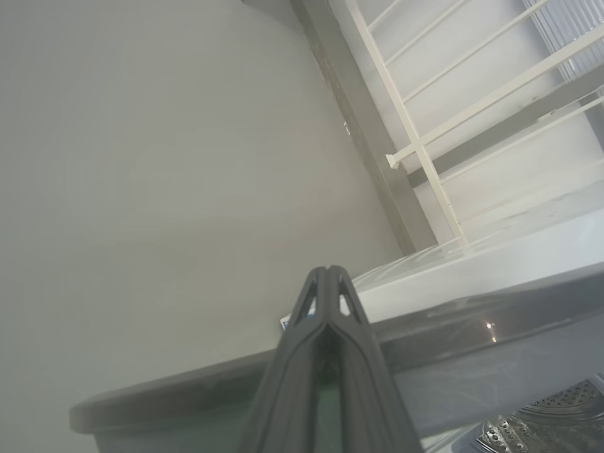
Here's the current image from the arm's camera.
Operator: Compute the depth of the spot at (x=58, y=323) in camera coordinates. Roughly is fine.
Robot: 49 centimetres
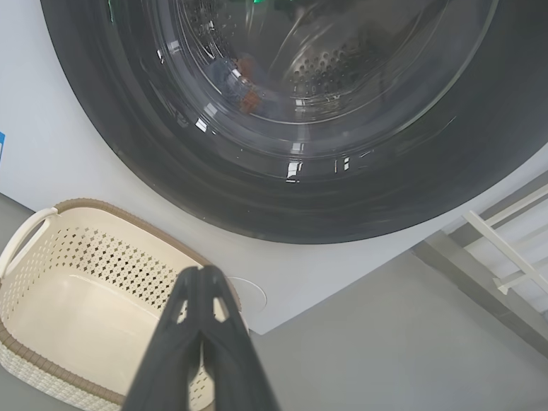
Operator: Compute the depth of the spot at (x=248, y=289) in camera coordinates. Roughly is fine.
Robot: 55 centimetres
